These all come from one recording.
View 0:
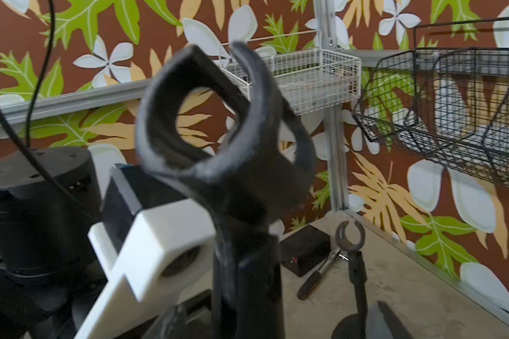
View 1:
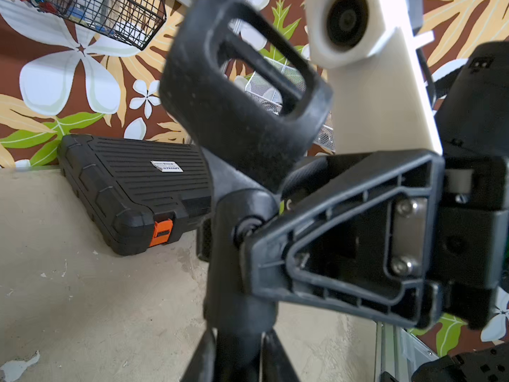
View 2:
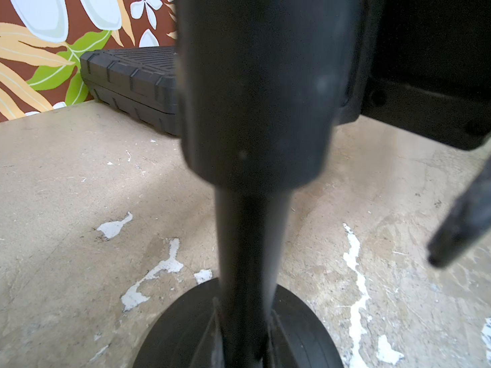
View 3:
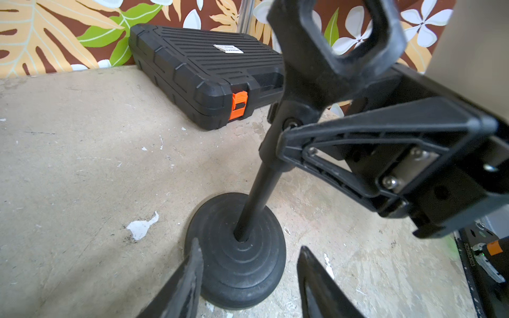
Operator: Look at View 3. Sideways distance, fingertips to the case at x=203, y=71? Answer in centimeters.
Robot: 8.2 to the left
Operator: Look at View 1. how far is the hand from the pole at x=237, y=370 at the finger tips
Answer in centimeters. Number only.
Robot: 1.8
